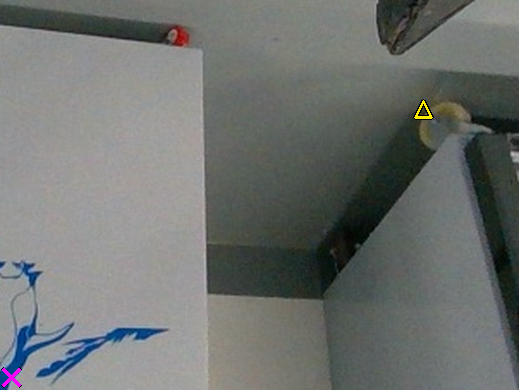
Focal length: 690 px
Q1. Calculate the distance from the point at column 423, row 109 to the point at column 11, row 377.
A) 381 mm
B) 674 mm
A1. B

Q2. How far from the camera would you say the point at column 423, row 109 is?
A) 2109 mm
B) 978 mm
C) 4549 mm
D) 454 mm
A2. B

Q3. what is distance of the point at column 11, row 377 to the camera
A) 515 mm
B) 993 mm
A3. A

